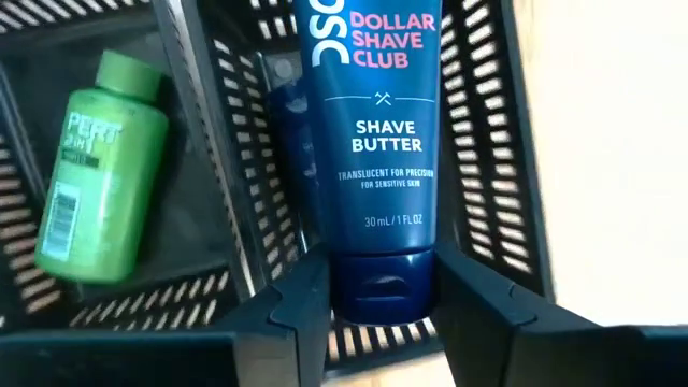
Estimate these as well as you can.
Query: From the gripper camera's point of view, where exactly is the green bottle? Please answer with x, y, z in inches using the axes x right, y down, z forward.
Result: (-4.0, -0.3, 5.6)
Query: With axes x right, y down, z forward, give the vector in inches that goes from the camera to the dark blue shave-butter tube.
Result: (0.2, -0.5, 3.2)
